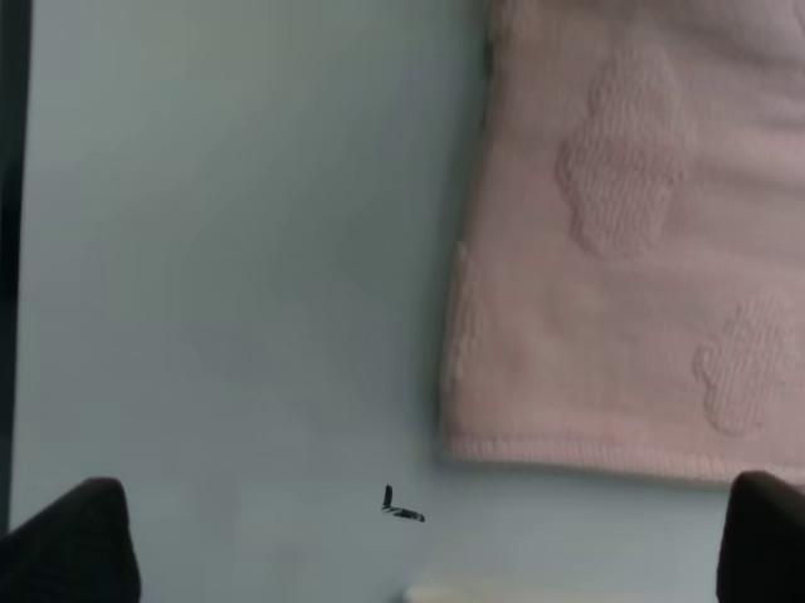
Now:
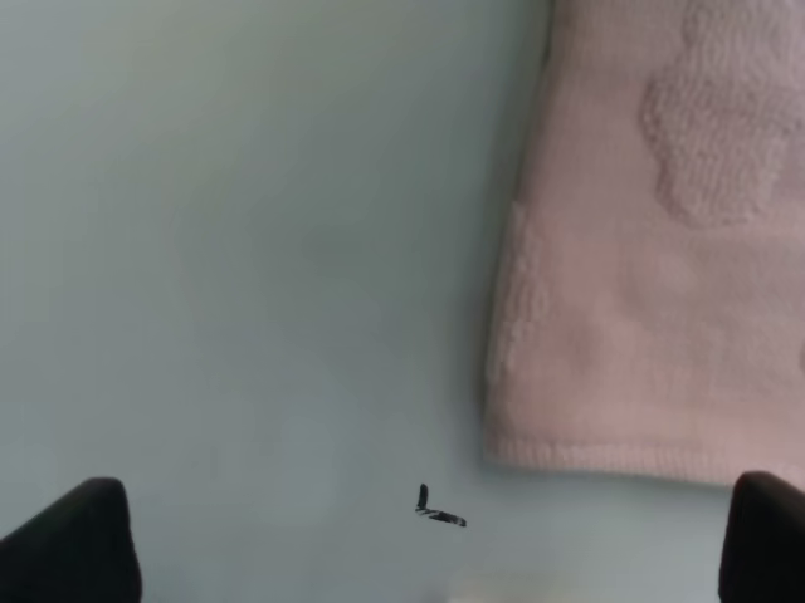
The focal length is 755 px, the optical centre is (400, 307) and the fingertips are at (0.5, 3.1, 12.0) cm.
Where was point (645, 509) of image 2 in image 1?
[572, 495]
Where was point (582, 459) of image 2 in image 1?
[518, 451]
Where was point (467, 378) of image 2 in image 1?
[423, 389]
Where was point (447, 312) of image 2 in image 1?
[406, 334]
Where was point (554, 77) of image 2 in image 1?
[488, 142]
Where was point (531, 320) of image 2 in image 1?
[474, 337]
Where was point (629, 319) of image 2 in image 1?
[553, 336]
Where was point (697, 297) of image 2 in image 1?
[606, 316]
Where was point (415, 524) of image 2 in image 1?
[382, 521]
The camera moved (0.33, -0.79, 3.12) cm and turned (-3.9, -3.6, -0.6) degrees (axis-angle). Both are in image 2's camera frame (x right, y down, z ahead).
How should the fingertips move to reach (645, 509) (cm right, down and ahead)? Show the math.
Match in image 1: (572, 495)
Lens distortion: small
With the camera's turn undone = (572, 495) rotated by (3.9, 3.6, 0.6) degrees = (618, 446)
Parallax in y = 446 − 509 = -63 px
Pixels from centre = 446 − 307 = 139 px
Depth = (focal length × move down − pixels from centre × move ahead) / parallax = (755 × (-0.79) − 139 × 3.12) / (-63) = (-596.45 − 433.68) / (-63) = -1030.13 / (-63) = 16.4 cm
Right of the camera = (x − centre x) × depth / focal length = (645 − 400) × 16.4 / 755 = 5.3 cm
Down from the camera = (y − centre y) × depth / focal length = (509 − 307) × 16.4 / 755 = 4.4 cm
Offset = (right, down, depth) − fingertips = (5.3, 4.4, 16.4) − (0.5, 3.1, 12.0) = (4.8, 1.3, 4.4) cm
Is that point where the fingertips would close? no
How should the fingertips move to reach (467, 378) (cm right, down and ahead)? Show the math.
Match in image 1: (423, 389)
Lens distortion: small
With the camera's turn undone = (423, 389) rotated by (3.9, 3.6, 0.6) degrees = (470, 338)
Parallax in y = 338 − 378 = -40 px
Pixels from centre = 338 − 307 = 31 px
Depth = (focal length × move down − pixels from centre × move ahead) / parallax = (755 × (-0.79) − 31 × 3.12) / (-40) = (-596.45 − 96.72) / (-40) = -693.17 / (-40) = 17.3 cm
Right of the camera = (x − centre x) × depth / focal length = (467 − 400) × 17.3 / 755 = 1.5 cm
Down from the camera = (y − centre y) × depth / focal length = (378 − 307) × 17.3 / 755 = 1.6 cm
Offset = (right, down, depth) − fingertips = (1.5, 1.6, 17.3) − (0.5, 3.1, 12.0) = (1.0, -1.5, 5.3) cm
Is that point where the fingertips would close? no
